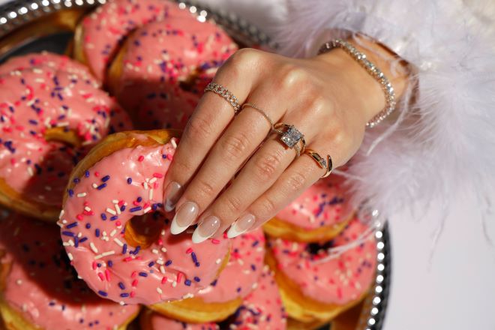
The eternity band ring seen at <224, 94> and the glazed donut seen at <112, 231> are 9.3 cm apart.
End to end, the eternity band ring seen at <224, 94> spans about 2.0 cm.
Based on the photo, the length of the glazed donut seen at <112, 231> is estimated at 9.0 cm.
